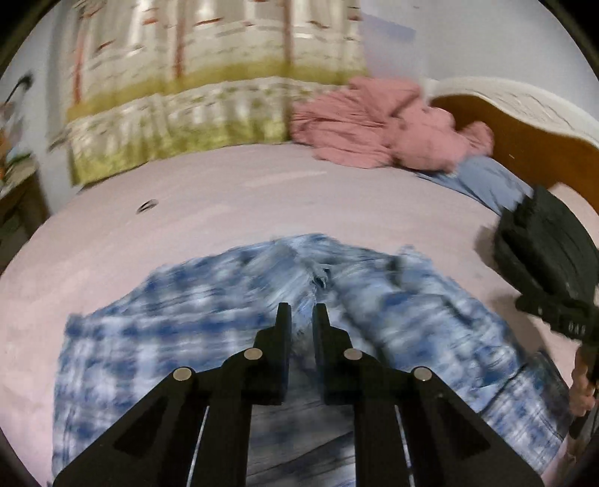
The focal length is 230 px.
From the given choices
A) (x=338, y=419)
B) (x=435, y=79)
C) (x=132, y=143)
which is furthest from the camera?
(x=435, y=79)

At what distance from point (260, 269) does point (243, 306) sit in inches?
1.89

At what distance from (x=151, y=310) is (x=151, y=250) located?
0.176 m

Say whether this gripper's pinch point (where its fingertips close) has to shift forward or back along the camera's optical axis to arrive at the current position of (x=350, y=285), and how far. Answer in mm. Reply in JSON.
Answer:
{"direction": "forward", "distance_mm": 95}

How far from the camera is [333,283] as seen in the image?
23.9cm

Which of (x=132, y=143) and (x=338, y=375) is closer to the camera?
(x=338, y=375)

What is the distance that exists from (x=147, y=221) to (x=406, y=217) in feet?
1.888

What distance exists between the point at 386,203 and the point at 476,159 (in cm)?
49.5

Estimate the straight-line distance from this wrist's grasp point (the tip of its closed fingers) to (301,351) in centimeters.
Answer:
7.6

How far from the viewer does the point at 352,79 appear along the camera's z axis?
788 mm

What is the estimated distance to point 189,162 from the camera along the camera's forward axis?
800mm

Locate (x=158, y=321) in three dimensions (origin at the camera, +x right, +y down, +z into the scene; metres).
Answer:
(-0.155, 0.080, 0.215)

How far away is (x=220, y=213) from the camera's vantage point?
0.460m

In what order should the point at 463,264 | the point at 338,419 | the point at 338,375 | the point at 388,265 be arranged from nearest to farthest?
the point at 338,375, the point at 338,419, the point at 388,265, the point at 463,264

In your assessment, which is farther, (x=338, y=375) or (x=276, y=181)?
(x=276, y=181)

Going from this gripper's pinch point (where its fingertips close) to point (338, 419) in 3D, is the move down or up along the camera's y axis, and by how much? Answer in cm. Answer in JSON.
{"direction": "down", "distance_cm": 10.0}

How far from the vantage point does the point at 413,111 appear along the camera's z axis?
0.669 m

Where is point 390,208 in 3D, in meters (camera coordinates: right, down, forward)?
(0.210, -0.096, 0.489)

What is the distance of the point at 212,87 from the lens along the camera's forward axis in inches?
30.68

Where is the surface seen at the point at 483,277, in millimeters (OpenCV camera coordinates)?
(317, 47, 297)

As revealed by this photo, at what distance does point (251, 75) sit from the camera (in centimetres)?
76.3

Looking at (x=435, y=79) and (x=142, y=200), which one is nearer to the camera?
(x=142, y=200)

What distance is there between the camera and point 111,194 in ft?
1.945

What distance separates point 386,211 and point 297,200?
20.0 centimetres

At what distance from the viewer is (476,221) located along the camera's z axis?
45.4 cm

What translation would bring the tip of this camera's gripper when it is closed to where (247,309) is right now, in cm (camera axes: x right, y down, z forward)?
(-5.4, 2.9, 10.9)

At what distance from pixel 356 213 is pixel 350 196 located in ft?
0.283
